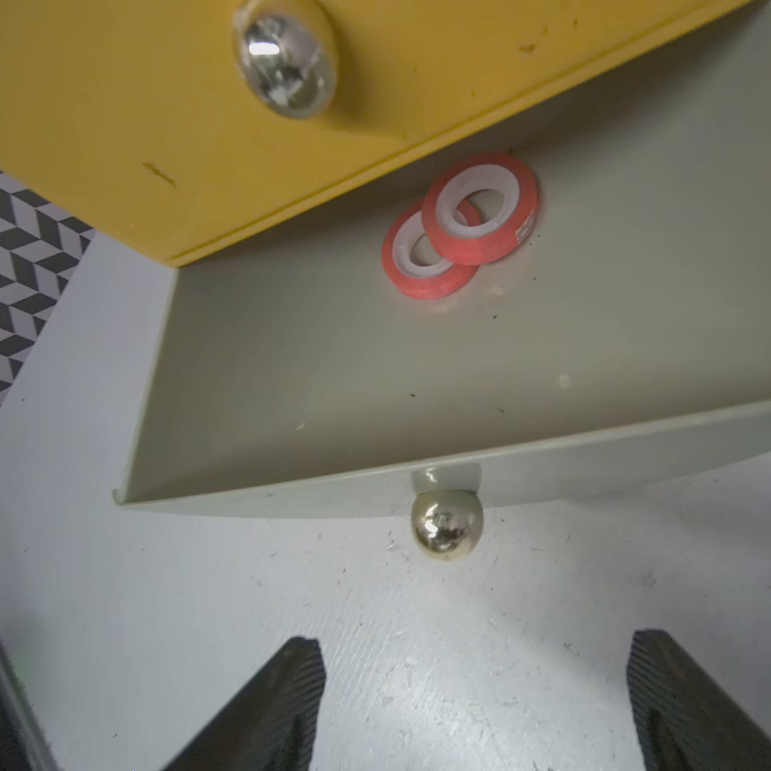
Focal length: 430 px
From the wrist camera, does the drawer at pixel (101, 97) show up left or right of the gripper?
left
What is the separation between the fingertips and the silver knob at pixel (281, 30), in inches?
4.8
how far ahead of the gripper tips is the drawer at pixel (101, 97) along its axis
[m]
0.057
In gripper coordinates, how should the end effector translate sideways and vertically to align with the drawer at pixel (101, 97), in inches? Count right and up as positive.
[-3.4, 4.0]
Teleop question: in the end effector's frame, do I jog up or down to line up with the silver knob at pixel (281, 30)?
up
